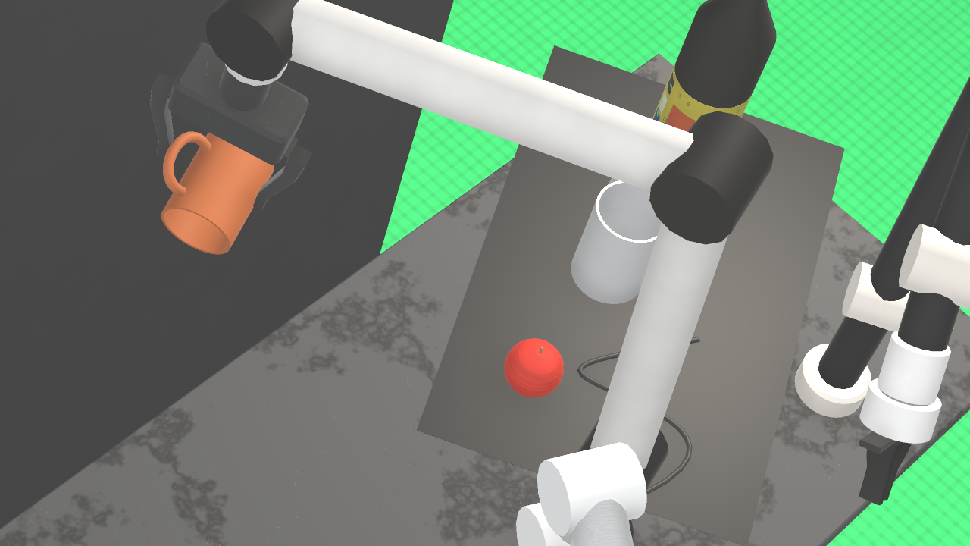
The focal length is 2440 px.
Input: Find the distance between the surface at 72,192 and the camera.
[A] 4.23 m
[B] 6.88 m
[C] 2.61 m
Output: C
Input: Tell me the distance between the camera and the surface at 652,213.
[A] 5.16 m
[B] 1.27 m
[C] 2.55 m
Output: C
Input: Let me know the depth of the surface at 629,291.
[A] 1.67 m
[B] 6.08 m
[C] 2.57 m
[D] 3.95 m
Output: C
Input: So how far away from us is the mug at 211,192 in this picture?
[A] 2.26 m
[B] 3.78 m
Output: A
